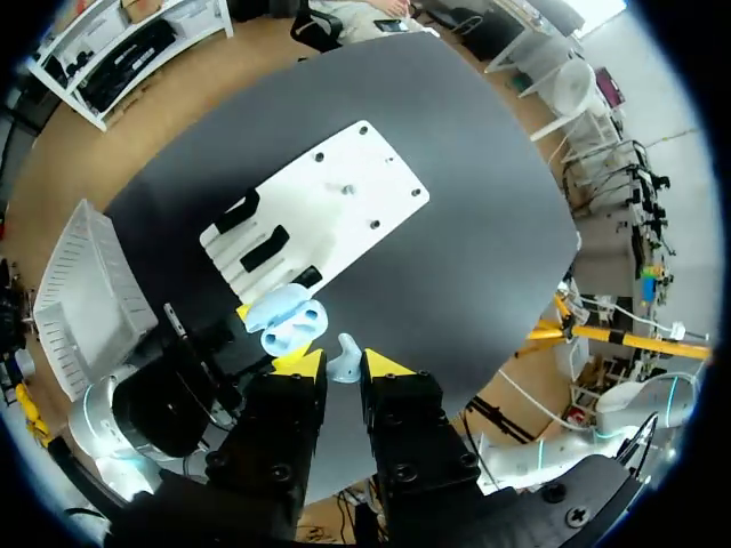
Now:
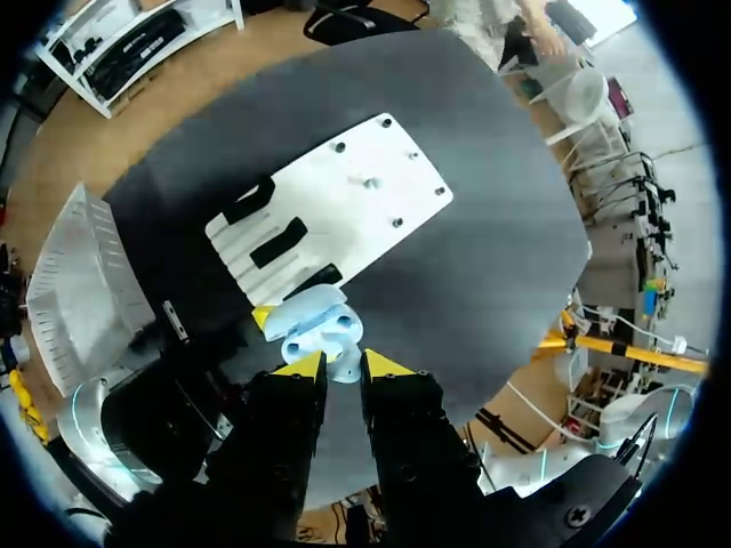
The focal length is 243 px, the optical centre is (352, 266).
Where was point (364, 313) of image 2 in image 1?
[346, 310]
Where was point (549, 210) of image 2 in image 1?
[534, 204]
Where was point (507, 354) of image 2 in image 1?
[496, 346]
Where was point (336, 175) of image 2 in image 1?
[316, 183]
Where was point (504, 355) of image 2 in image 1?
[493, 347]
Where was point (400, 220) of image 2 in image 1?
[377, 222]
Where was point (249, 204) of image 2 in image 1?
[238, 215]
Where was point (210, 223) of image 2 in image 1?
[204, 233]
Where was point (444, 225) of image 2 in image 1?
[423, 224]
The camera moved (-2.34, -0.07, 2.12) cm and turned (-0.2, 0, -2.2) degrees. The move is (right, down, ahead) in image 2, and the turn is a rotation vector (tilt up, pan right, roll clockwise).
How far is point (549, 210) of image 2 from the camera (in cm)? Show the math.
Match in image 1: (534, 204)
Lens distortion: too large to triangulate
Estimated depth ~ 36.4 cm
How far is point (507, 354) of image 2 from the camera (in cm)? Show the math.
Match in image 1: (496, 346)
Lens distortion: too large to triangulate
Estimated depth ~ 33.8 cm
